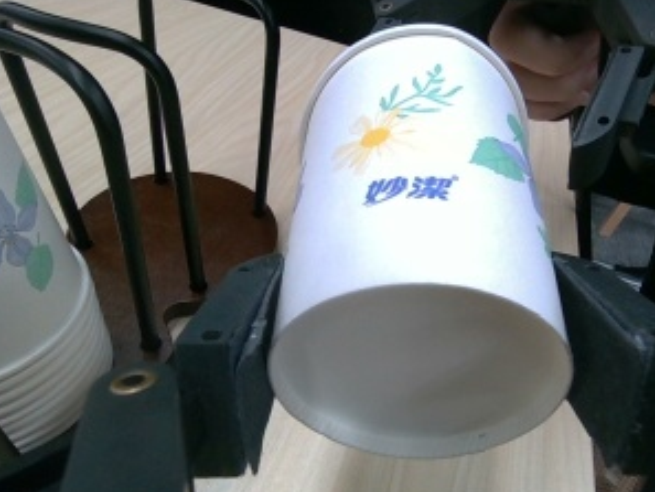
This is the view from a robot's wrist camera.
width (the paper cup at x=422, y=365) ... 4 centimeters.
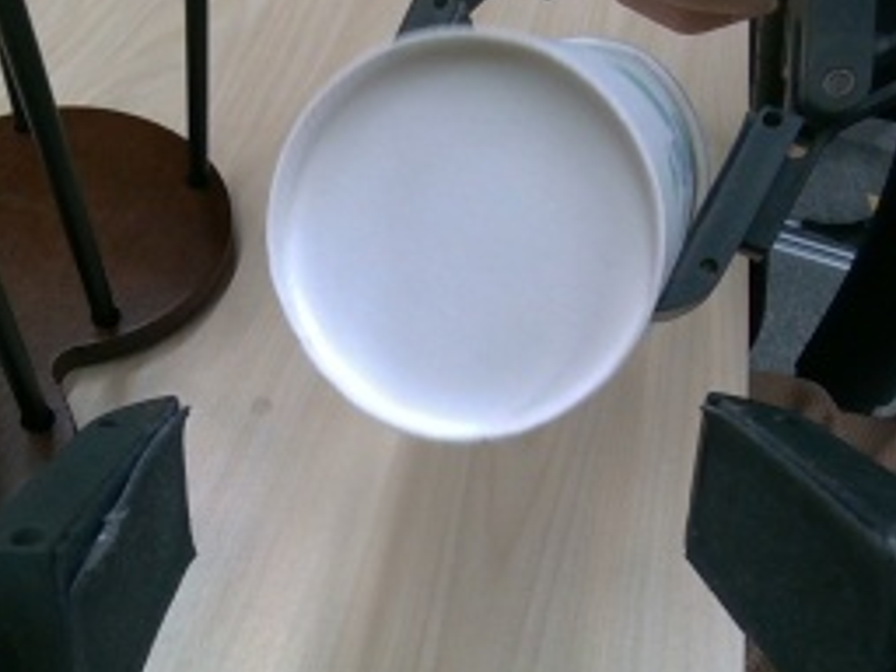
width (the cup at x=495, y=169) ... 5 centimeters.
